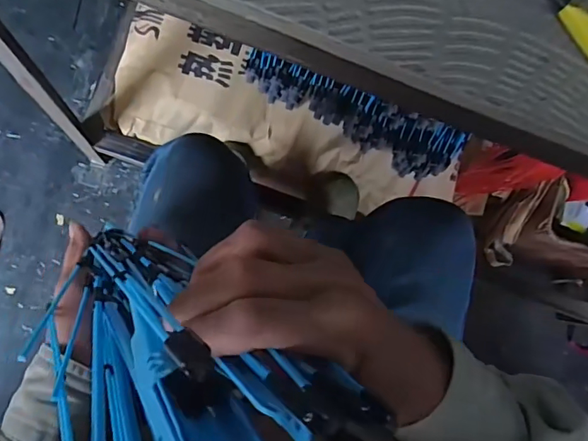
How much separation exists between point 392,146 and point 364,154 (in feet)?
0.239

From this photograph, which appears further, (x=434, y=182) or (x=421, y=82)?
(x=434, y=182)

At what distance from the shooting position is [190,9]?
1.042ft

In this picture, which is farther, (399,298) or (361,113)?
(361,113)

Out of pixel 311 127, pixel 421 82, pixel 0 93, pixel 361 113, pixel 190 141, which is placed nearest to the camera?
pixel 421 82

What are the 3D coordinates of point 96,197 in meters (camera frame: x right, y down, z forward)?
(-0.383, -0.041, 0.955)

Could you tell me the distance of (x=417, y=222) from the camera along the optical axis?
0.508 m

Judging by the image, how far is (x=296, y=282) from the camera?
19.1 cm

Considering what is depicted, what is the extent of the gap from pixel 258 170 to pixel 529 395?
0.713 metres

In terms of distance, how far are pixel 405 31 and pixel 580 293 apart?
1.045m

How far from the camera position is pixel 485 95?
301 mm

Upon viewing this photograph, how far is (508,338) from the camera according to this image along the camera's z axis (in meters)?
1.037

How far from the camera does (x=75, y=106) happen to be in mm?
964

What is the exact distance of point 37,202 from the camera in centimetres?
94.1

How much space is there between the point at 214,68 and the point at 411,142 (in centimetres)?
34.0

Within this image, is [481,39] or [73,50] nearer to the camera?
[481,39]

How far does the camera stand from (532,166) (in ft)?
2.562

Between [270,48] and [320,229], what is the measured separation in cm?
45.1

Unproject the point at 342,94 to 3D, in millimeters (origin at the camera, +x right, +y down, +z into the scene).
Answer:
(70, -178, 736)

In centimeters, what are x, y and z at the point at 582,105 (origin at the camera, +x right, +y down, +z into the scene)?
(17.3, -6.7, 31.0)

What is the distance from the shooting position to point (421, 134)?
0.798 metres

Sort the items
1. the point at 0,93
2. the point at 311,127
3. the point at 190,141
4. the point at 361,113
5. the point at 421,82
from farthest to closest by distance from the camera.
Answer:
the point at 0,93 → the point at 311,127 → the point at 361,113 → the point at 190,141 → the point at 421,82

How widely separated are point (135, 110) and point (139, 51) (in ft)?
0.308
